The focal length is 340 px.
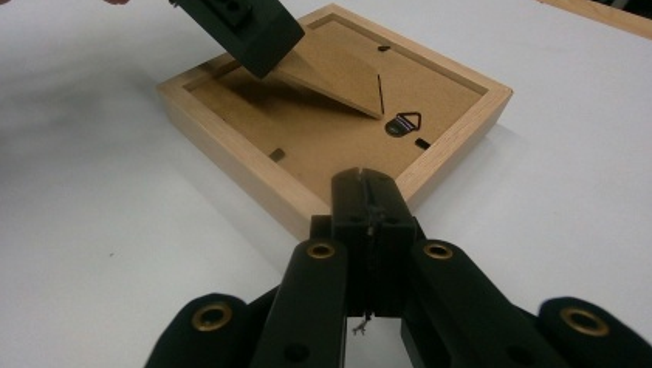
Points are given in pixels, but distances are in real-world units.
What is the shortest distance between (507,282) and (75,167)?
20.1 centimetres

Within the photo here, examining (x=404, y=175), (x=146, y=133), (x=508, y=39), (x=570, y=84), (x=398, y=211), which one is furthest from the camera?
(x=508, y=39)

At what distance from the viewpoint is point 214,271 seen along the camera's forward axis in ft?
0.434

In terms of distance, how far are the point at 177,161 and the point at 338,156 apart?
89 mm

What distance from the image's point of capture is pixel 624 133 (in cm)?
18.9

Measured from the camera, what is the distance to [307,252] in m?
0.071

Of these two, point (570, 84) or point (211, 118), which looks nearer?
point (211, 118)

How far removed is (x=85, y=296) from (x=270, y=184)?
0.087m

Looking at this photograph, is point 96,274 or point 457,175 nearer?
point 96,274

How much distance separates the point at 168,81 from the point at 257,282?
9.8cm

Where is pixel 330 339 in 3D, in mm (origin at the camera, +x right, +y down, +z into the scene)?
(1, 23, 49)

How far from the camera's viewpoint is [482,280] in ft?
0.205

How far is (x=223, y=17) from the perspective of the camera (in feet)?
0.341

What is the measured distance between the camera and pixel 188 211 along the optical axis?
5.85 inches

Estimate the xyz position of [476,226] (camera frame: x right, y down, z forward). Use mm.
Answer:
(66, 19, 149)

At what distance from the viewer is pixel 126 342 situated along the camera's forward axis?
4.55 inches

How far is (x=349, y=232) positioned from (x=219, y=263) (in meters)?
0.078

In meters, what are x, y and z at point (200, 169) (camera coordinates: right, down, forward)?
(-0.061, -0.007, 0.163)

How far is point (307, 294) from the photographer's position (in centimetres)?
5.9

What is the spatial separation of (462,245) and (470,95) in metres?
0.072

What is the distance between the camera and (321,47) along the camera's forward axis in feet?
0.517

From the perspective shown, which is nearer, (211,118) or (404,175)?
(404,175)

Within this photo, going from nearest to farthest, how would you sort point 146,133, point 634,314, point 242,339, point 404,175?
1. point 242,339
2. point 404,175
3. point 634,314
4. point 146,133
